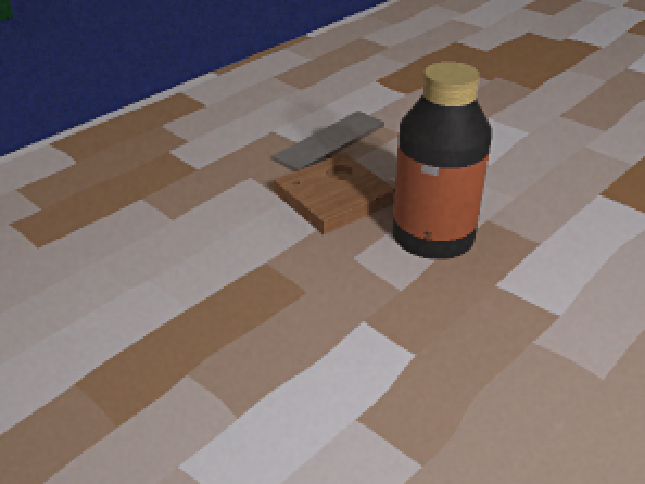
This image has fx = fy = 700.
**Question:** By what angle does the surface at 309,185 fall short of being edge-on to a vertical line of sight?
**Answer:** Roughly 90 degrees

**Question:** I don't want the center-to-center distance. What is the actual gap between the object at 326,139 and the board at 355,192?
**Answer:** Roughly 0.010 metres

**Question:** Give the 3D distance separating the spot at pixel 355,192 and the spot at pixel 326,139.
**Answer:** Roughly 0.086 metres

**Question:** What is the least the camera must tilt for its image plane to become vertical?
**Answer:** Roughly 39 degrees

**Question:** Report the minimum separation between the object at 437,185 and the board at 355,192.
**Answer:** Roughly 0.013 metres

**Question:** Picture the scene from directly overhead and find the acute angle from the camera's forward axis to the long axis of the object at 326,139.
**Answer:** Roughly 43 degrees

